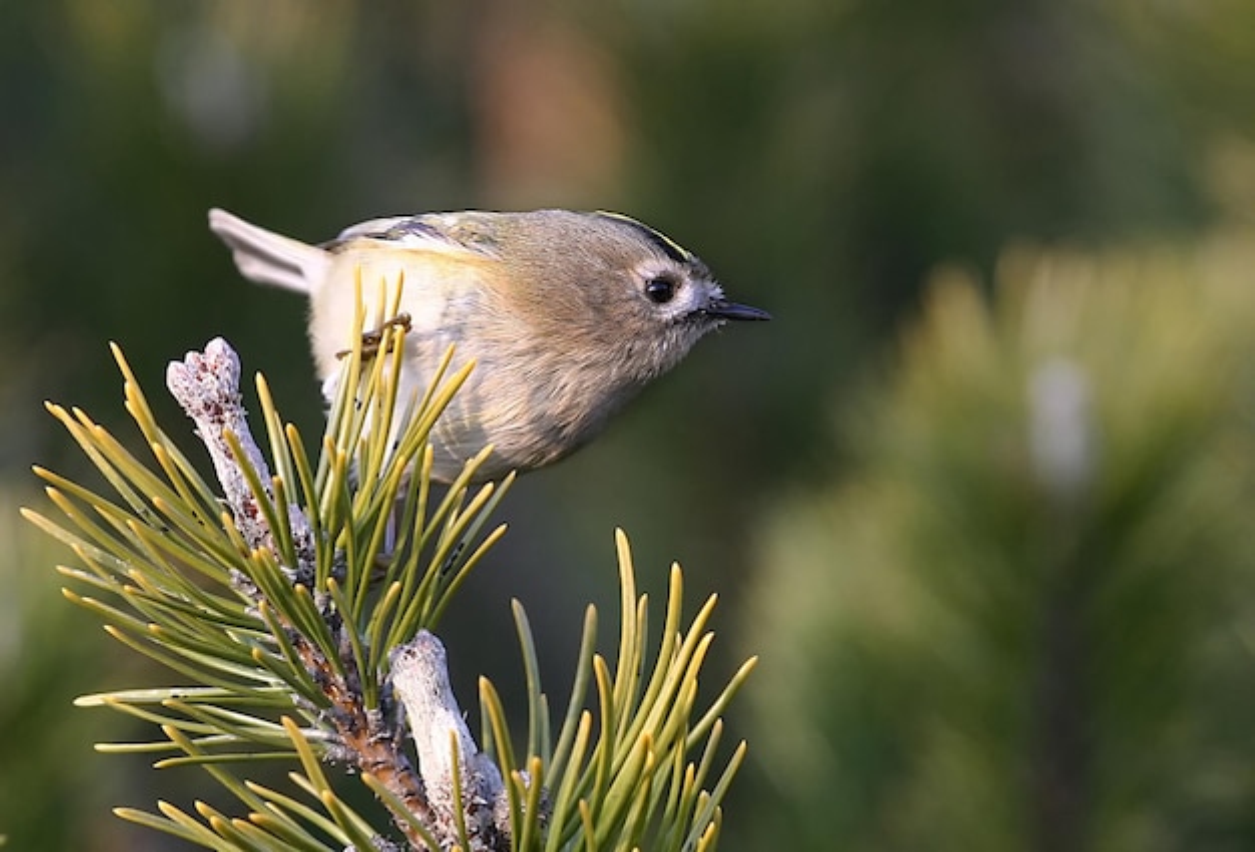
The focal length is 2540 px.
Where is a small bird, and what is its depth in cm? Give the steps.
Position in the image: (502, 317)
Endpoints: (241, 273), (766, 317)
Apparent size = √((766 - 241)² + (317 - 273)²) = 527 px
Actual size ≈ 7.8 cm
Distance = focal length · actual size / apparent size = 2540 · 7.8 / 527 = 37.6 cm
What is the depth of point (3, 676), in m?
0.323
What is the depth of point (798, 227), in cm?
46.0
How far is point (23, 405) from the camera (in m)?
0.426
